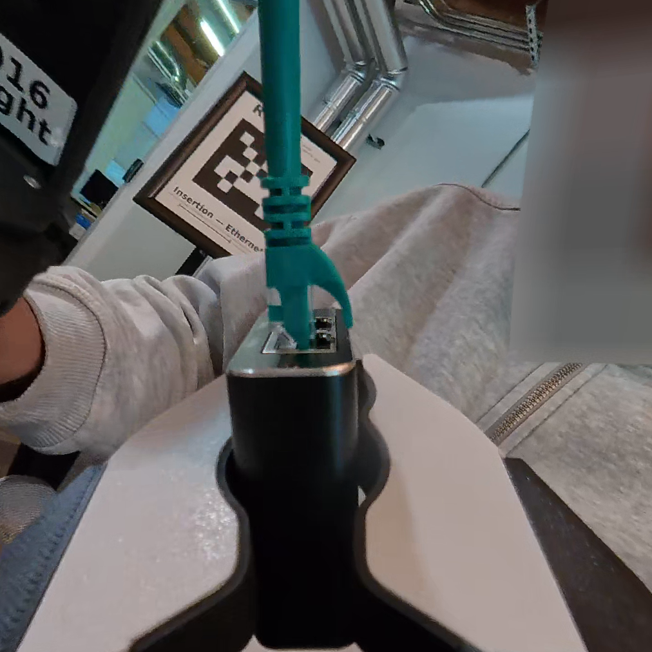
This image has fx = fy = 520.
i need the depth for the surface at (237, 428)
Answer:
roughly 8.6 centimetres
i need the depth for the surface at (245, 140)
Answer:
roughly 95.1 centimetres
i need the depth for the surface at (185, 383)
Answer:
roughly 36.8 centimetres
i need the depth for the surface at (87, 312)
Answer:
roughly 30.0 centimetres
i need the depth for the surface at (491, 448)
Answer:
roughly 9.6 centimetres
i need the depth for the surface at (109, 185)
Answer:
roughly 440.2 centimetres
